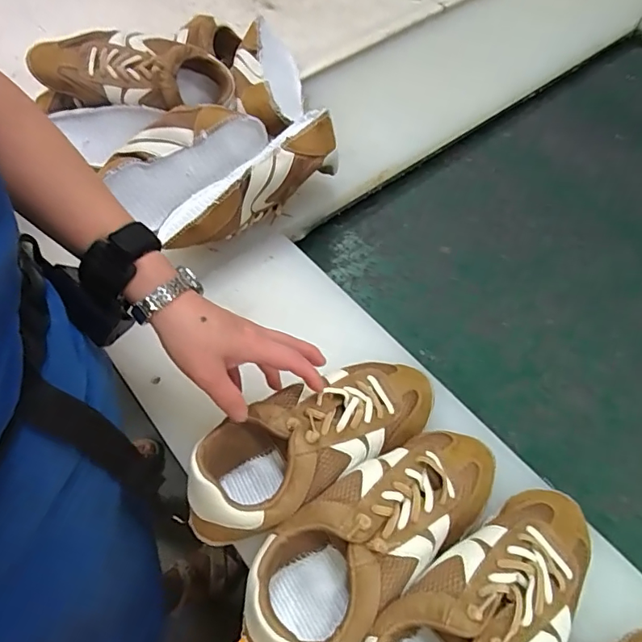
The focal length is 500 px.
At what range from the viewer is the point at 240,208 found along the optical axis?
55.1 centimetres

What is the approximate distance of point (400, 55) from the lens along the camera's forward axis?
0.83 metres

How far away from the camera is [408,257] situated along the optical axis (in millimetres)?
653

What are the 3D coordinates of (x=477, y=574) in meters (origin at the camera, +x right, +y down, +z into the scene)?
(0.109, 0.176, 0.358)

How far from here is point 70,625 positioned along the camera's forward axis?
1.322 feet

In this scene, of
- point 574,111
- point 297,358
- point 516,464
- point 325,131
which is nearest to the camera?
point 297,358

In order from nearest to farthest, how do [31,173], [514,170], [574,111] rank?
[31,173] → [514,170] → [574,111]

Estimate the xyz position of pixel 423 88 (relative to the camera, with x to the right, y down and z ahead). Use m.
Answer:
(0.179, -0.409, 0.866)

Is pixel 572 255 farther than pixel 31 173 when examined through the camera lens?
Yes

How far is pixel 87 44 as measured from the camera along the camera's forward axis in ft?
1.91

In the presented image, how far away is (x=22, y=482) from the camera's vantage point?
290 mm

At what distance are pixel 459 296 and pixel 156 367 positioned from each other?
36.5 cm

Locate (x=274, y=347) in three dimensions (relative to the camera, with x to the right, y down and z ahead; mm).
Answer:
(-37, 20, 389)

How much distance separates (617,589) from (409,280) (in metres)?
0.36

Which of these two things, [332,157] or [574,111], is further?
[574,111]

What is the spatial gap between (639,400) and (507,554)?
0.30 metres

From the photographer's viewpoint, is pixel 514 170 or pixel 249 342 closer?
pixel 249 342

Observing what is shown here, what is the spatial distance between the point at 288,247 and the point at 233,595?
2.820 ft

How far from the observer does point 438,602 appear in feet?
1.13

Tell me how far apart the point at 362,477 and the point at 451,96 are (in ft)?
2.40

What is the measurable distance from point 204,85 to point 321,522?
1.945 ft

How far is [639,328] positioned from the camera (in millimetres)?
605

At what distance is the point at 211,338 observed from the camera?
1.188 feet
